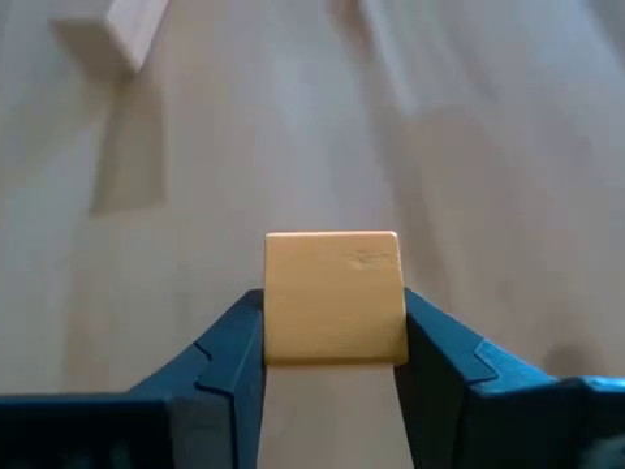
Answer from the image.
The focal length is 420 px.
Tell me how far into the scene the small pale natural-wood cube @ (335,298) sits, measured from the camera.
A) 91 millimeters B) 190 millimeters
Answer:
A
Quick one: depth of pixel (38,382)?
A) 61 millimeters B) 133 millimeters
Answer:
B
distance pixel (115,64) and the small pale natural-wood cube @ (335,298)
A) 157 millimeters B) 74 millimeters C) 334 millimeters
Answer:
A
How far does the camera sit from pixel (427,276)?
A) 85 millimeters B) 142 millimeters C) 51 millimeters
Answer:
B
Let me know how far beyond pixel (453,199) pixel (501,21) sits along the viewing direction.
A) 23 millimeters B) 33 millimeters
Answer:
B
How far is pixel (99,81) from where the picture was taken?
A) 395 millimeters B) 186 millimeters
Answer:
B
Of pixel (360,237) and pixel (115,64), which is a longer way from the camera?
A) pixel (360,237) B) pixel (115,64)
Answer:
B
